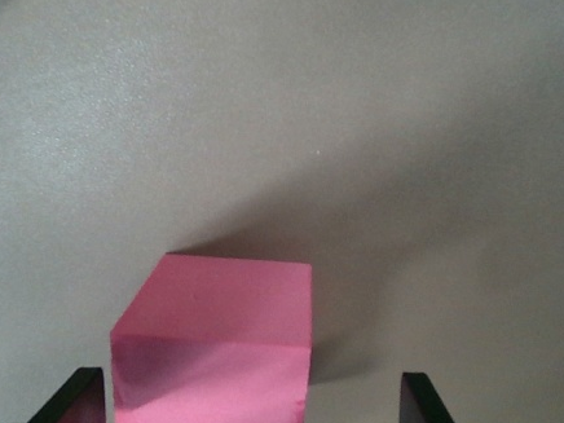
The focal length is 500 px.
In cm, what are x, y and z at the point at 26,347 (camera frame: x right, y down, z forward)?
(-11.3, 6.0, 22.1)

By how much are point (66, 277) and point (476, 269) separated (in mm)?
167

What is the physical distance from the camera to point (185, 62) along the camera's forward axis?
0.179 metres

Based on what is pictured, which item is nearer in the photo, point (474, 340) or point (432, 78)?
point (432, 78)

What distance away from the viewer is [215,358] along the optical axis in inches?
5.79

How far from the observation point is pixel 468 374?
21.4cm

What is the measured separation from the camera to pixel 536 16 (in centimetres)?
16.8

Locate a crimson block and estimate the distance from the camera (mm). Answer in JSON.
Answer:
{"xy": [214, 377], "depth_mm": 149}

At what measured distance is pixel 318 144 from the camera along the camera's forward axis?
18.6 centimetres

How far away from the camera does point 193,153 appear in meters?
0.189

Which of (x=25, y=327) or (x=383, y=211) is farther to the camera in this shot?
(x=25, y=327)

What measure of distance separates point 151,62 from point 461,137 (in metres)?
0.115

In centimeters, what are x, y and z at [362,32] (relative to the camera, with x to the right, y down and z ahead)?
(2.8, -6.2, 17.3)

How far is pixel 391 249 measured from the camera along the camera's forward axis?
0.649 feet

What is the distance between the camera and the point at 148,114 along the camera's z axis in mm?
185

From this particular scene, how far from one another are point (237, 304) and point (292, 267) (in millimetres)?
37

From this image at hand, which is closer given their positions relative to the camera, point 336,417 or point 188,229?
point 188,229

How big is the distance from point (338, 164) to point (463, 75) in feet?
0.178
